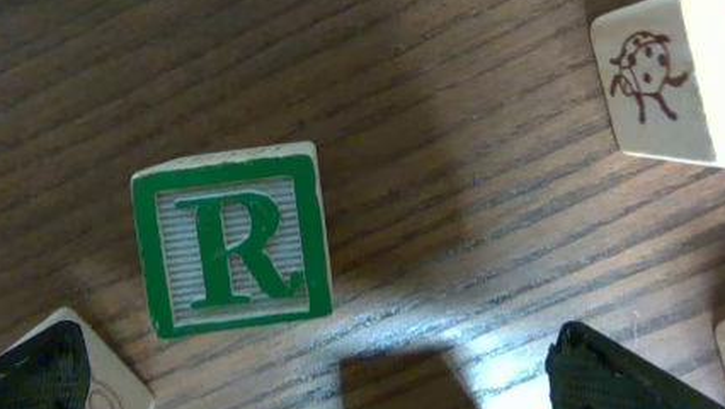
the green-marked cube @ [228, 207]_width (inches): 1.2
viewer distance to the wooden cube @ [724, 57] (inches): 3.4
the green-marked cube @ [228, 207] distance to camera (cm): 8.8
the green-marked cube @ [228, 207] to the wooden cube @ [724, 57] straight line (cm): 8.2
